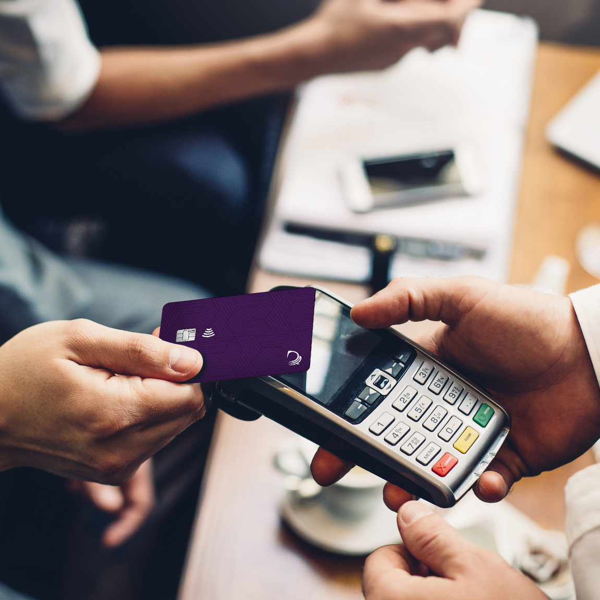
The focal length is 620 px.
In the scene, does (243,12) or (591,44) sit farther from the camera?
(591,44)

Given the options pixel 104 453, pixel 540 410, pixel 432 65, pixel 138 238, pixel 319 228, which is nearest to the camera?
pixel 104 453

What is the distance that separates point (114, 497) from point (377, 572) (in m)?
0.57

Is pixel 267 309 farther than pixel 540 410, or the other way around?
pixel 540 410

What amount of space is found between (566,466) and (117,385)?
46 centimetres

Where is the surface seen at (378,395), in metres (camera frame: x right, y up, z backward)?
(0.06, -0.08, -0.51)

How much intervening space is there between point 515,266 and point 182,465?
23.8 inches

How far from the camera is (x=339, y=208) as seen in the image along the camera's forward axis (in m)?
0.79

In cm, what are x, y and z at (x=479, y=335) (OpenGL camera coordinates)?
(16, -3, -54)

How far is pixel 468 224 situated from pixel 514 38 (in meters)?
0.40

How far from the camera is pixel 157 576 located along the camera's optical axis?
3.27 ft

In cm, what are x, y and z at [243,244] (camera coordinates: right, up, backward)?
(-12, 12, -130)

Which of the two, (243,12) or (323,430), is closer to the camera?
(323,430)

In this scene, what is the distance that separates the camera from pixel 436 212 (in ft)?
2.58

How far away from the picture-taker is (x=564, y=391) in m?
0.56

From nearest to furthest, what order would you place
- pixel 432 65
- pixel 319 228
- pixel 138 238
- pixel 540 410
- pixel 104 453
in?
1. pixel 104 453
2. pixel 540 410
3. pixel 319 228
4. pixel 432 65
5. pixel 138 238

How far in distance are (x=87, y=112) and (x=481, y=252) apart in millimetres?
610

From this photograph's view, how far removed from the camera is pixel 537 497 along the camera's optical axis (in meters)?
0.62

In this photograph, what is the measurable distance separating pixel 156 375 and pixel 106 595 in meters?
0.65

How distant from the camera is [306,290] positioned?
0.50 m

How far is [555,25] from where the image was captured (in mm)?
1557

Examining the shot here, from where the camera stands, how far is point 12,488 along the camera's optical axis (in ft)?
2.85

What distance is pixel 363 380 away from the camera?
0.51 meters
